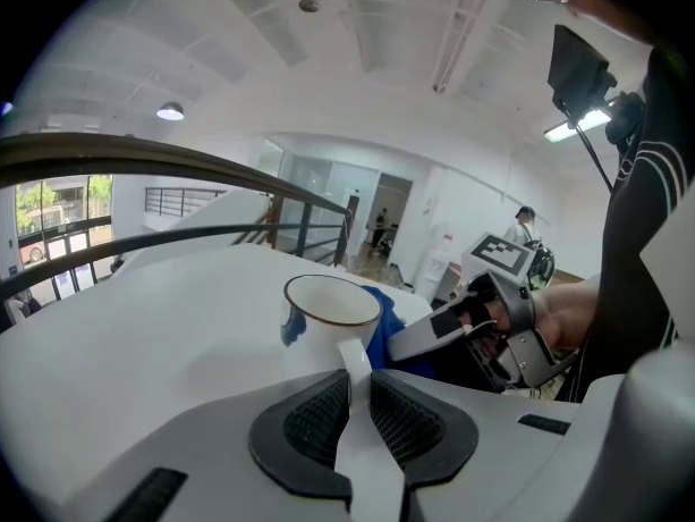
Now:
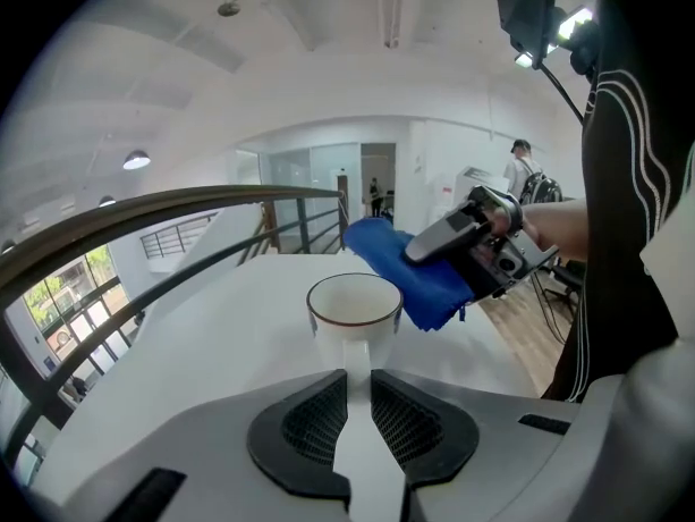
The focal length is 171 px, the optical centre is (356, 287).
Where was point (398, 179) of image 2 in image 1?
[405, 216]
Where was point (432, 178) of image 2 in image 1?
[437, 223]
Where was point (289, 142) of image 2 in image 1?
[316, 149]
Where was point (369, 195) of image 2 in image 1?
[374, 223]
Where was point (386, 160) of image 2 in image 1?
[399, 195]
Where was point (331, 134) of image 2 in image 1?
[357, 155]
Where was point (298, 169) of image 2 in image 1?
[316, 178]
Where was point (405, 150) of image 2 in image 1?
[419, 190]
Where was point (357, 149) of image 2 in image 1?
[376, 177]
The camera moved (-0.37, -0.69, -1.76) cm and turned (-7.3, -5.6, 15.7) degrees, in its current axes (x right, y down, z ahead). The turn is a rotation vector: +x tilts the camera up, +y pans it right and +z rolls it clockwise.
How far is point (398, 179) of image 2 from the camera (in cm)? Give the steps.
In image 1: (405, 216)
Lens distortion: too large to triangulate
Depth ≈ 367.5 cm
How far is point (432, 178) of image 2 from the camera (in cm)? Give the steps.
In image 1: (437, 223)
Lens distortion: too large to triangulate
Depth ≈ 238.4 cm
